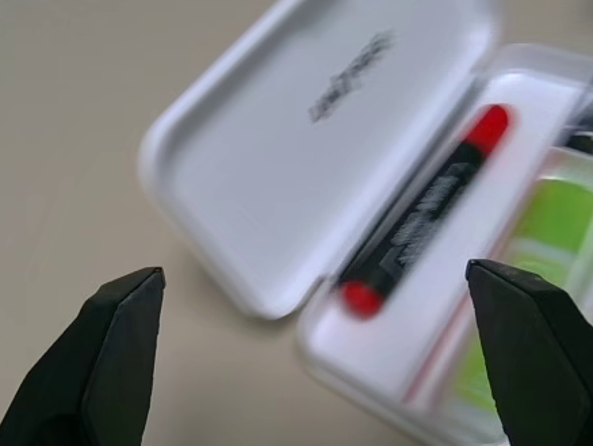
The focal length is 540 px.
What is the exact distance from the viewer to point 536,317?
0.095 meters

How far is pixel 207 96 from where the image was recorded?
0.172m

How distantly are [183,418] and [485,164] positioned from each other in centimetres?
16.7

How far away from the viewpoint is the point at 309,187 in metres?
0.208

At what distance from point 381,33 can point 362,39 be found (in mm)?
13

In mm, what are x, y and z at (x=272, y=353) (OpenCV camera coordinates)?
(-9, 50, 202)

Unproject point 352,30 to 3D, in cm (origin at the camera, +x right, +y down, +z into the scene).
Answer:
(2.2, -7.6, 21.8)

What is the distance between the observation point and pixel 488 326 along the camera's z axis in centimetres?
11.4

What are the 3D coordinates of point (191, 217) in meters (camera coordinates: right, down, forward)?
(-0.034, -0.002, 0.172)

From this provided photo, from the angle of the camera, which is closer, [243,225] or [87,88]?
[243,225]

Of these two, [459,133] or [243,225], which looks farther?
[459,133]

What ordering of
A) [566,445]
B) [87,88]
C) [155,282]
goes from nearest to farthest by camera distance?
1. [566,445]
2. [155,282]
3. [87,88]

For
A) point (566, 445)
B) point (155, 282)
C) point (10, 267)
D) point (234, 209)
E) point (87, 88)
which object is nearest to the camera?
point (566, 445)

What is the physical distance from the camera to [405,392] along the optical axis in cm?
18.8

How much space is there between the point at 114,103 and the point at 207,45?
0.069 m

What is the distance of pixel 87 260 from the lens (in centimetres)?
23.8

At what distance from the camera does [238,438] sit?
184 mm

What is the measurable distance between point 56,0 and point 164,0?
0.283ft

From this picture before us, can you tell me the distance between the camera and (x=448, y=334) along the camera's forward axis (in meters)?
0.200

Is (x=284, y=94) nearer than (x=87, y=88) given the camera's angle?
Yes

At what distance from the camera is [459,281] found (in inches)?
8.35

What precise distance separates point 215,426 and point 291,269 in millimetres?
64

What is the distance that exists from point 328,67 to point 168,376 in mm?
134
